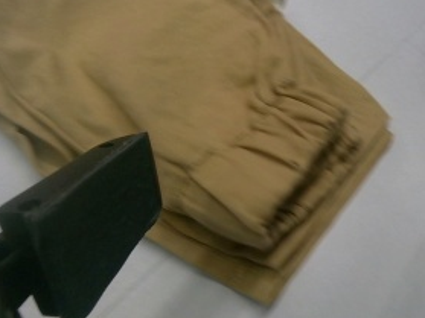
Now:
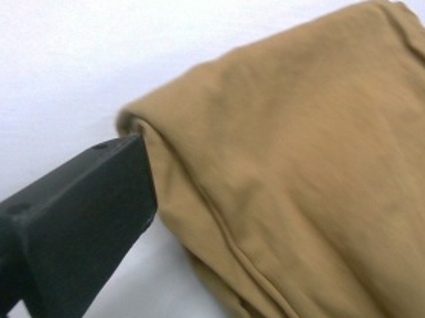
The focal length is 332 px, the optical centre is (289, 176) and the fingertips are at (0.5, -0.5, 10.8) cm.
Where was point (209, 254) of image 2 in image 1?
out of view
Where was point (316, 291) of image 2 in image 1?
[83, 117]
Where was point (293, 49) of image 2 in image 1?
out of view
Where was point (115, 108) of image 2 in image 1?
out of view
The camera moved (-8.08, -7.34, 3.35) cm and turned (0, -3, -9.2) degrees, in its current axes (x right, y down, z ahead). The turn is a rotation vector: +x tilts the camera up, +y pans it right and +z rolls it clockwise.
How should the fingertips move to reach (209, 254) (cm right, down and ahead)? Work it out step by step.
In image 1: out of view, so can't triangulate
Depth ≈ 10.7 cm
Right of the camera = (x - centre x) · depth / focal length = (209 - 289) · 10.7 / 332 = -2.6 cm
Down from the camera = (y - centre y) · depth / focal length = (254 - 176) · 10.7 / 332 = 2.5 cm
From the fingertips = (right, down, depth) - fingertips = (-2.6, 2.5, 10.7) - (0.5, -0.5, 10.8) = (-3.1, 3.0, -0.1) cm
Would closing now pinch that exact spot? no
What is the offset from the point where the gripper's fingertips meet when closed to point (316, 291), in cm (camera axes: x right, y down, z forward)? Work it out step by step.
In image 1: (83, 117)
Lens distortion: small
Corrected for the turn = (83, 117) rotated by (0, 3, 9.2) degrees = (118, 89)
Parallax in y = 89 - 291 = -202 px
Pixels from centre = 89 - 176 = -87 px
Depth = (focal length · move down - pixels from centre · move ahead) / parallax = (332 · (-7.34) - (-87) · 3.35) / (-202) = (-2436.88 - (-291.45)) / (-202) = -2145.43 / (-202) = 10.6 cm
Right of the camera = (x - centre x) · depth / focal length = (316 - 289) · 10.6 / 332 = 0.9 cm
Down from the camera = (y - centre y) · depth / focal length = (291 - 176) · 10.6 / 332 = 3.7 cm
From the fingertips = (right, down, depth) - fingertips = (0.9, 3.7, 10.6) - (0.5, -0.5, 10.8) = (0.4, 4.2, -0.2) cm
Would closing now pinch that exact spot? no
